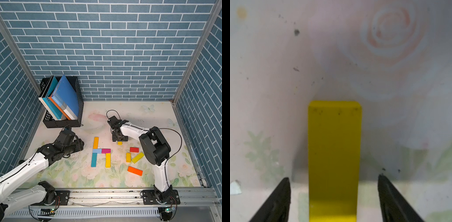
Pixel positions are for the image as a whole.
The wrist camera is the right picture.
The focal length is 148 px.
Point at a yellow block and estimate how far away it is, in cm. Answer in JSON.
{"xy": [334, 135], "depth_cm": 8.3}
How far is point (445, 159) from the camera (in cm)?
10.2
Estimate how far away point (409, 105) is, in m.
0.10
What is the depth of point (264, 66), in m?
0.09
